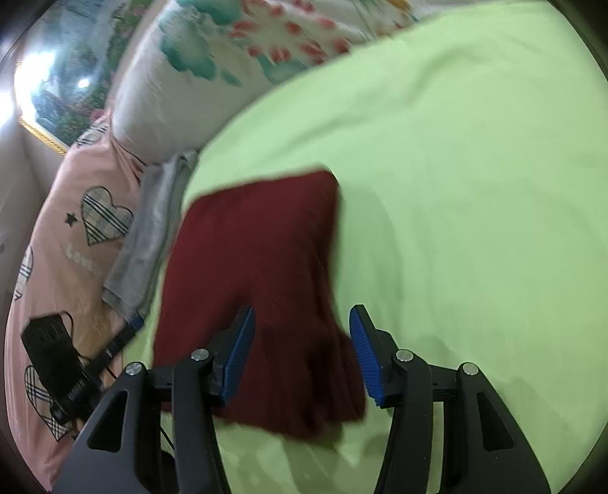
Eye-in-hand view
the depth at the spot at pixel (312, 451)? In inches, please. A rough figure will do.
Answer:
The spot at pixel (312, 451) lies at roughly 5 inches from the camera.
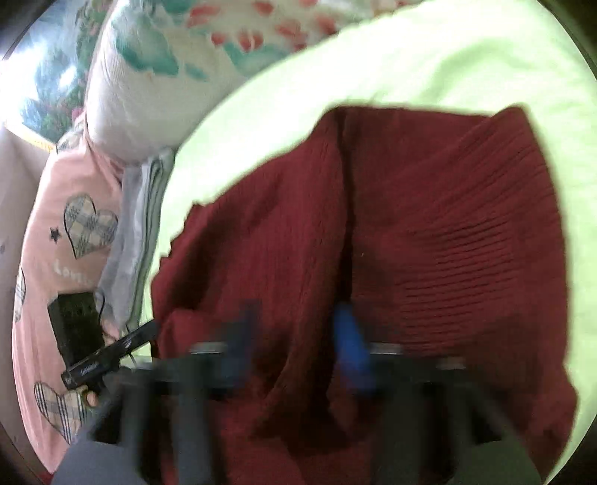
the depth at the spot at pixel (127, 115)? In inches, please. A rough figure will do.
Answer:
The spot at pixel (127, 115) lies at roughly 15 inches from the camera.
